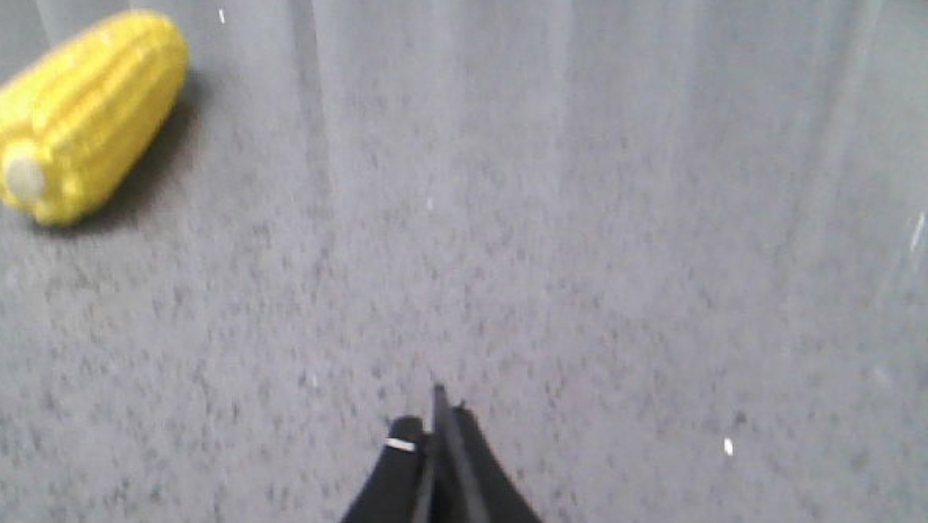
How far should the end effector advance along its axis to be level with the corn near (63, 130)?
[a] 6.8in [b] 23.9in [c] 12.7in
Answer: a
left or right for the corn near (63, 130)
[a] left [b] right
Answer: a
